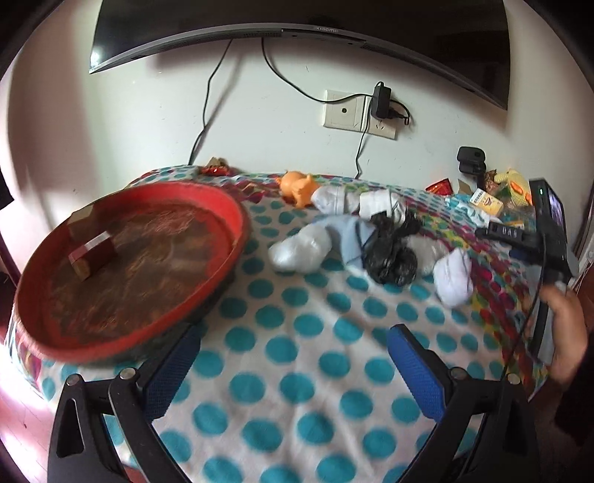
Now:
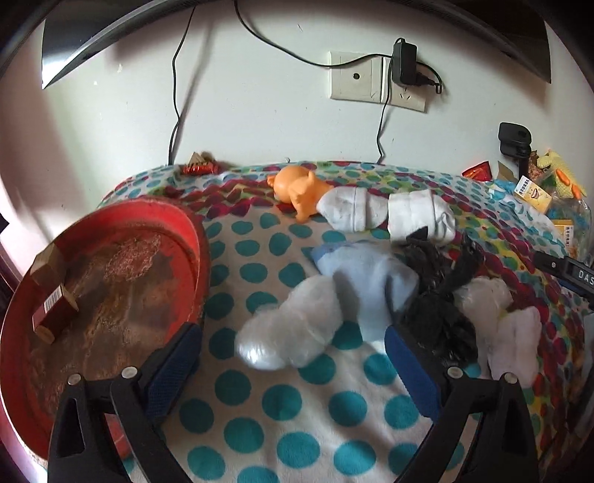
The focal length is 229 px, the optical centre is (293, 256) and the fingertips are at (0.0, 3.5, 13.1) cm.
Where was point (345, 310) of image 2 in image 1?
[333, 241]
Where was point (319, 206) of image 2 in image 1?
[313, 197]
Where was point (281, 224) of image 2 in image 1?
[286, 207]
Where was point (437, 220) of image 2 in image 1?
[393, 207]
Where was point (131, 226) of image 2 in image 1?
[163, 203]
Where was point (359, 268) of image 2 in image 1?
[340, 223]
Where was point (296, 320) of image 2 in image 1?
[306, 239]
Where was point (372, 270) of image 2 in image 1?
[348, 223]
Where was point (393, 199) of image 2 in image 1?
[363, 194]
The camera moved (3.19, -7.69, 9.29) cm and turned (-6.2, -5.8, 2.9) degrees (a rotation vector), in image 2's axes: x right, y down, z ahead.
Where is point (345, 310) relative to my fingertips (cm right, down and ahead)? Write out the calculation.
Match in image 1: (333, 241)
Lens distortion: small
With the camera's turn undone = (333, 241) rotated by (6.2, 5.8, -2.9) degrees = (357, 212)
Parallax in y = 212 - 310 = -98 px
Pixels from centre = 212 - 256 = -44 px
Depth = (focal length · move down - pixels from centre · move ahead) / parallax = (229 · (-7.69) - (-44) · 9.29) / (-98) = (-1761.01 - (-408.76)) / (-98) = -1352.25 / (-98) = 13.8 cm
Right of the camera ≈ 3.3 cm
Down from the camera ≈ 3.4 cm
Offset = (right, down, depth) - fingertips = (3.3, 3.4, 13.8) - (0.0, 3.5, 13.1) = (3.3, -0.1, 0.7) cm
Between the fingers? maybe
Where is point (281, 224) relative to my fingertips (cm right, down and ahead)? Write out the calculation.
Match in image 1: (286, 207)
Lens distortion: small
With the camera's turn undone = (286, 207) rotated by (6.2, 5.8, -2.9) degrees = (306, 180)
Parallax in y = 180 - 224 = -44 px
Pixels from centre = 180 - 256 = -76 px
Depth = (focal length · move down - pixels from centre · move ahead) / parallax = (229 · (-7.69) - (-76) · 9.29) / (-44) = (-1761.01 - (-706.04)) / (-44) = -1054.97 / (-44) = 24.0 cm
Right of the camera = (x - centre x) · depth / focal length = (281 - 293) · 24.0 / 229 = -1.3 cm
Down from the camera = (y - centre y) · depth / focal length = (224 - 256) · 24.0 / 229 = -3.4 cm
Offset = (right, down, depth) - fingertips = (-1.3, -3.4, 24.0) - (0.0, 3.5, 13.1) = (-1.3, -6.9, 10.9) cm
Between the fingers? no
